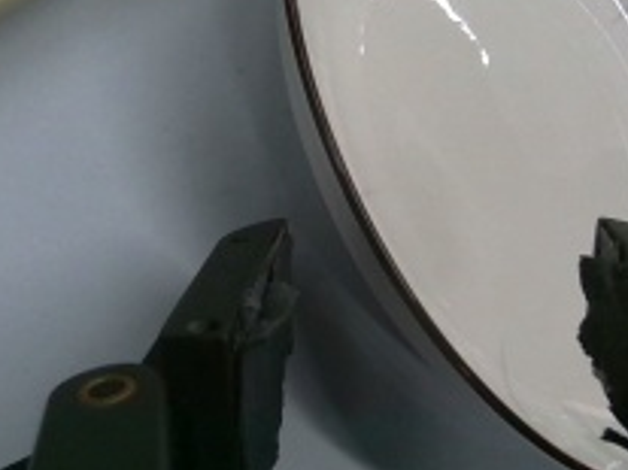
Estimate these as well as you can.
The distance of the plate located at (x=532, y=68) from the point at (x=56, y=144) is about 13.0 centimeters.
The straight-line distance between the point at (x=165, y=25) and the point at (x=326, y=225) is 5.0 centimeters.
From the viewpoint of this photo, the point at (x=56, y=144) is 11.4 centimeters away.
